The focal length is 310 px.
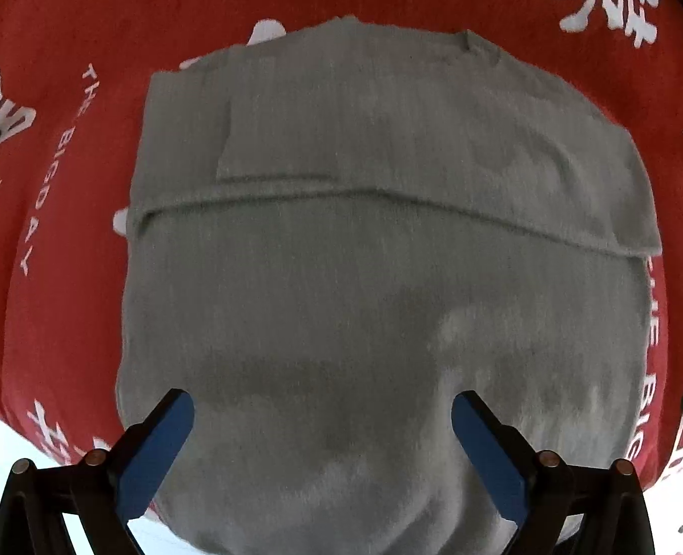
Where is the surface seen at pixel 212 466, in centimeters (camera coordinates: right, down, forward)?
(-8.8, 12.9, 17.2)

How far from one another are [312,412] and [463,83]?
0.952ft

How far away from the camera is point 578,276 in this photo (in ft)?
0.612

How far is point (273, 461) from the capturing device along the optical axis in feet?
0.549

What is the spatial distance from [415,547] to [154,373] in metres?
0.222

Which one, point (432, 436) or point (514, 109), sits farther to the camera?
point (514, 109)

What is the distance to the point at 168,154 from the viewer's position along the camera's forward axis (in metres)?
0.206

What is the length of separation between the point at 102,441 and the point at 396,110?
37.0 centimetres

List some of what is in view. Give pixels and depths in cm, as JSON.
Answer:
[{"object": "folded grey knitted garment", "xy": [369, 311], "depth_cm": 18.2}]

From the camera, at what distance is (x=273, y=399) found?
0.176 meters

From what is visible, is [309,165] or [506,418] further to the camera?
[309,165]

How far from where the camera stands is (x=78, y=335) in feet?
0.638

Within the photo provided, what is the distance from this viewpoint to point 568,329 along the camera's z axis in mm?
177

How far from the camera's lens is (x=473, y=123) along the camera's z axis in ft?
0.699

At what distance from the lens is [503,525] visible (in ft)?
0.497

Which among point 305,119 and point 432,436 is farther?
point 305,119

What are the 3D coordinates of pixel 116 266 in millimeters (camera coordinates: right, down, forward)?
(-179, -12, 202)

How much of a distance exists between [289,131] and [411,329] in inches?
6.37
